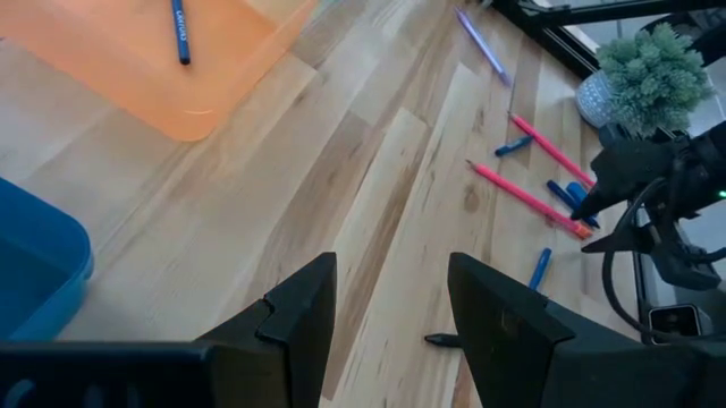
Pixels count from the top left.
TCP correction for the translucent orange bin seen at (x=132, y=34): left: 7.5 inches / up: 3.4 inches
pre-approach fingertip alignment for the dark blue pen seen at (x=177, y=22): left: 6.5 inches / up: 3.8 inches
the dark blue pen seen at (x=177, y=22) forward separation from the jaw tips along the gripper's pointing direction: 9.2 inches
the translucent orange bin seen at (x=132, y=34) depth along approach from the gripper tips: 8.3 inches
